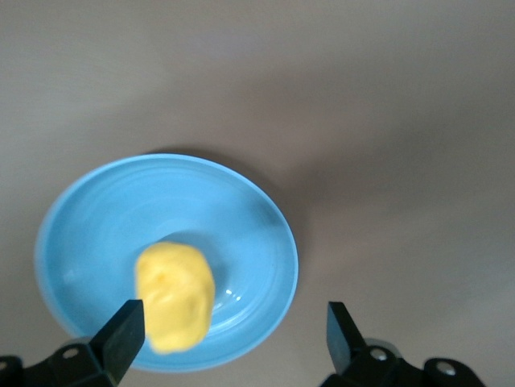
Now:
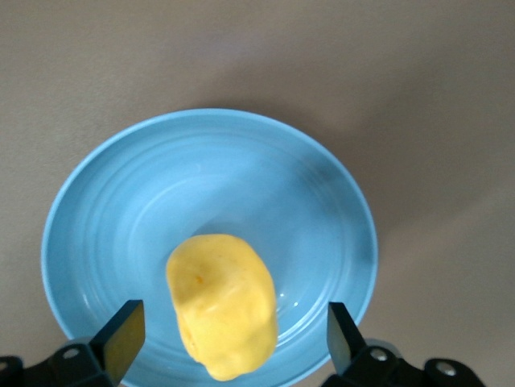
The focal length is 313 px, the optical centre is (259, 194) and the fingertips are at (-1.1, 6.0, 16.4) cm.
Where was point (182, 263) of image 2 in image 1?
[150, 262]
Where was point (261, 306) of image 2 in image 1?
[201, 305]
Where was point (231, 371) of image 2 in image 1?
[168, 347]
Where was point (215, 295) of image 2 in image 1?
[169, 291]
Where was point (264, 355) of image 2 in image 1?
[196, 339]
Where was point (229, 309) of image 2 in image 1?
[177, 303]
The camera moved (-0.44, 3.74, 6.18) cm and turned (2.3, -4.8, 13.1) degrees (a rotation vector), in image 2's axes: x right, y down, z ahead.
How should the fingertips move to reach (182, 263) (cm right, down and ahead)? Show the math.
In image 1: (150, 262)
Lens distortion: small
With the camera's turn undone = (150, 262) rotated by (-2.3, 4.8, -13.1) degrees = (197, 293)
Shift in y = 293 − 263 = 30 px
Pixels from centre = 293 − 194 = 99 px
Depth = (focal length × move down − pixels from centre × move ahead) / shift = (313 × 3.74 − 99 × 6.18) / 30 = (1170.62 − 611.82) / 30 = 558.8 / 30 = 18.6 cm
Right of the camera = (x − centre x) × depth / focal length = (182 − 259) × 18.6 / 313 = -4.6 cm
Down from the camera = (y − centre y) × depth / focal length = (263 − 194) × 18.6 / 313 = 4.1 cm
Offset = (right, down, depth) − fingertips = (-4.6, 4.1, 18.6) − (-1.1, 6.0, 16.4) = (-3.5, -1.9, 2.2) cm
Would closing now pinch that exact spot? no
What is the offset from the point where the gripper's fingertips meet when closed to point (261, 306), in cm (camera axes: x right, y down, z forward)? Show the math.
In image 1: (201, 305)
Lens distortion: small
With the camera's turn undone = (201, 305) rotated by (-2.3, 4.8, -13.1) degrees = (255, 326)
Shift in y = 326 − 306 = 20 px
Pixels from centre = 326 − 194 = 132 px
Depth = (focal length × move down − pixels from centre × move ahead) / shift = (313 × 3.74 − 132 × 6.18) / 20 = (1170.62 − 815.76) / 20 = 354.86 / 20 = 17.7 cm
Right of the camera = (x − centre x) × depth / focal length = (261 − 259) × 17.7 / 313 = 0.1 cm
Down from the camera = (y − centre y) × depth / focal length = (306 − 194) × 17.7 / 313 = 6.3 cm
Offset = (right, down, depth) − fingertips = (0.1, 6.3, 17.7) − (-1.1, 6.0, 16.4) = (1.2, 0.3, 1.3) cm
Would closing now pinch that exact spot? maybe
